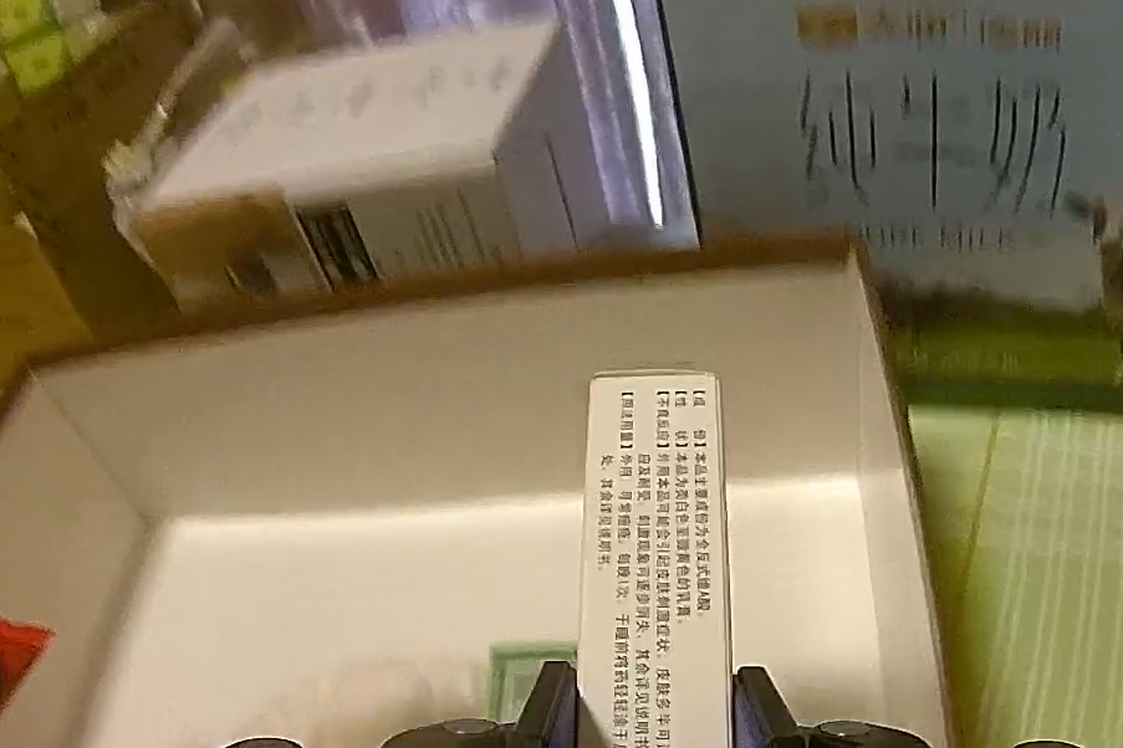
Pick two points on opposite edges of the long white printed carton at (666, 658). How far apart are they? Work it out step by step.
Real span ~ 2.3 cm
Edges: (577, 658), (733, 658)
Span in the image = 733 - 577 = 156 px
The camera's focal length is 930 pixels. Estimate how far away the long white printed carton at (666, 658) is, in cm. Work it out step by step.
Distance from the camera = focal length * real span / span in the image = 930 * 2.3 / 156 = 13.7 cm
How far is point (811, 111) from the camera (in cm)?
28.7
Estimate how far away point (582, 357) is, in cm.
32.0
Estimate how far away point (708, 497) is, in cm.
14.8
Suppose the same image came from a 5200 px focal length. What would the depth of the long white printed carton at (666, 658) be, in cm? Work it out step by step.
Distance from the camera = focal length * real span / span in the image = 5200 * 2.3 / 156 = 76.7 cm
